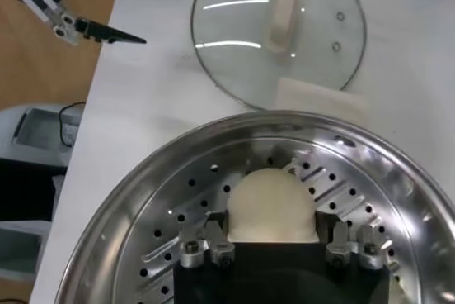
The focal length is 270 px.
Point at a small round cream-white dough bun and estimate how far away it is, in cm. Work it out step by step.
Pixel: (269, 202)
Opposite edges: (227, 205), (314, 205)
Size in the image = 314 - 227 = 87 px
Actual size: about 7.5 cm
Depth = focal length * actual size / size in the image = 270 * 7.5 / 87 = 23.3 cm
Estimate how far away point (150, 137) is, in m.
0.408
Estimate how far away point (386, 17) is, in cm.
47.2
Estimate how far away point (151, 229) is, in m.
0.237
